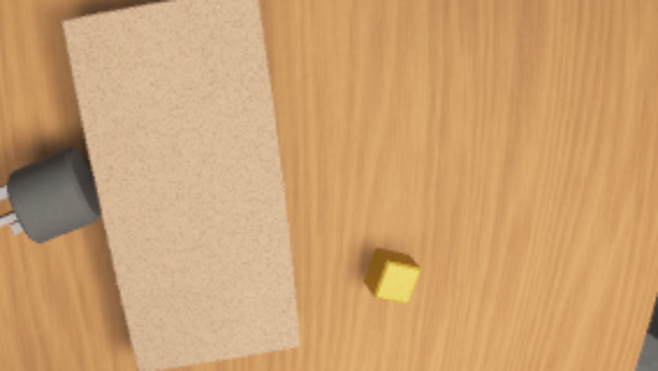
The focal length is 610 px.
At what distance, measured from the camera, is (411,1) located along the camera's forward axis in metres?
0.343

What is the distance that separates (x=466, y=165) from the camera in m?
0.383

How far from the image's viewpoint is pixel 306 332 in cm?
38.8

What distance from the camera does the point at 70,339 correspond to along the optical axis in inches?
13.71

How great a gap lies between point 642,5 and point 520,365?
27.7 centimetres

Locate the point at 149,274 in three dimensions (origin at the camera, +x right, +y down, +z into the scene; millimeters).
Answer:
(-98, 50, 321)

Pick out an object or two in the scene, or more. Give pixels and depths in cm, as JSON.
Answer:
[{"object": "box", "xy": [188, 175], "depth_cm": 31.1}, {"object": "charger", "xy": [49, 198], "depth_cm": 28.1}, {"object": "block", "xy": [392, 274], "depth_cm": 36.3}]

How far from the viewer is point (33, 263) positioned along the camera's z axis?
32.8 cm

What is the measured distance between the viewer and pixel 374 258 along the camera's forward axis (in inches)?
14.91

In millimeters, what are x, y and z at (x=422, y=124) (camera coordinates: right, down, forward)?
(58, -37, 367)

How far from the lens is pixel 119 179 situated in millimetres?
302

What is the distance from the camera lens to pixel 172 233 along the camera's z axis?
31.8cm
